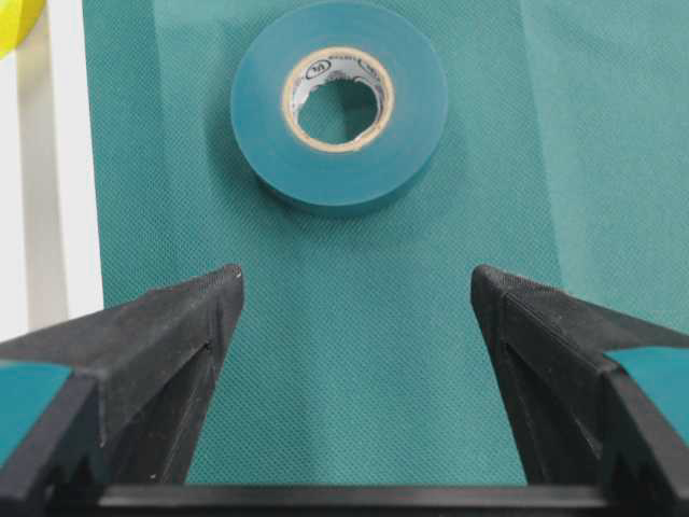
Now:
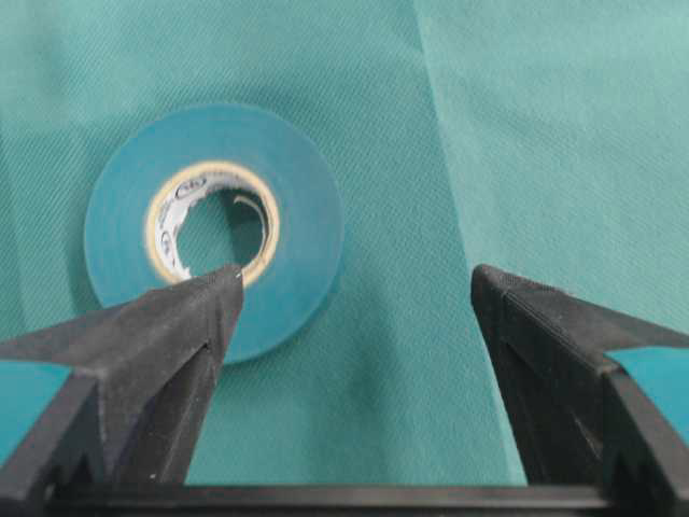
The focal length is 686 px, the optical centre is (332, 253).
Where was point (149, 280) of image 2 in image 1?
[284, 140]
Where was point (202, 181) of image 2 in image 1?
[328, 65]
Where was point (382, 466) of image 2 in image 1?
[461, 309]
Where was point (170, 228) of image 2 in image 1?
[297, 104]
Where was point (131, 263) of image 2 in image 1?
[269, 122]
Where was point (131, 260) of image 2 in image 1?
[269, 120]
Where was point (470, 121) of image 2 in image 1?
[552, 37]
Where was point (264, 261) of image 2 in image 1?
[379, 127]
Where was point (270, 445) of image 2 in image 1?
[368, 286]
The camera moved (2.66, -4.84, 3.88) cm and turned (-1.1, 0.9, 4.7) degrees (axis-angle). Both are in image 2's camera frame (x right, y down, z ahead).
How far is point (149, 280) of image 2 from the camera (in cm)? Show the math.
Match in image 1: (284, 140)
Lens distortion: small
Corrected for the turn = (284, 140) rotated by (1.1, -0.9, -4.7) degrees = (263, 131)
Shift in y = 131 - 280 = -149 px
Pixels from centre = 131 - 253 = -122 px
Depth = (focal length * move down - pixels from centre * move ahead) / shift = (686 * (-4.84) - (-122) * 3.88) / (-149) = (-3320.24 - (-473.36)) / (-149) = -2846.88 / (-149) = 19.1 cm
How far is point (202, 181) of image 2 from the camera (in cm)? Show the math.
Match in image 1: (328, 65)
Lens distortion: small
Corrected for the turn = (328, 65) rotated by (1.1, -0.9, -4.7) degrees = (301, 52)
Shift in y = 52 - 181 = -129 px
Pixels from centre = 52 - 253 = -201 px
Depth = (focal length * move down - pixels from centre * move ahead) / shift = (686 * (-4.84) - (-201) * 3.88) / (-129) = (-3320.24 - (-779.88)) / (-129) = -2540.36 / (-129) = 19.7 cm
